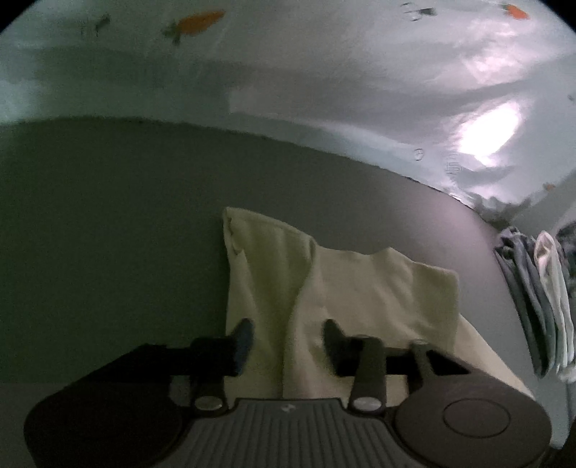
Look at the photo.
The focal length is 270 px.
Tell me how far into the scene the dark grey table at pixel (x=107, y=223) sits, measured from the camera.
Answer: Somewhere near 21.5 cm.
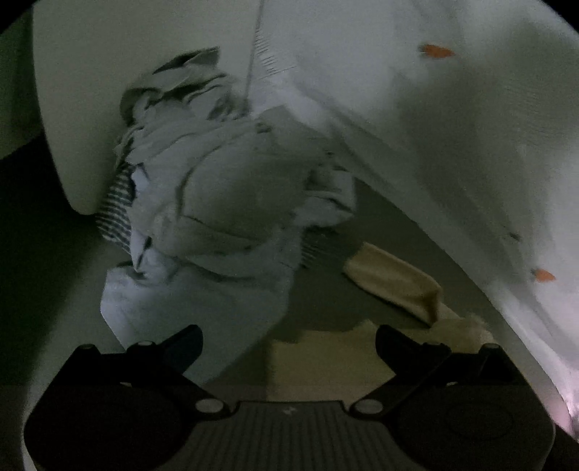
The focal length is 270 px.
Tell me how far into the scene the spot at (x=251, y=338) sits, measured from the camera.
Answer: Somewhere near 28.6 cm.
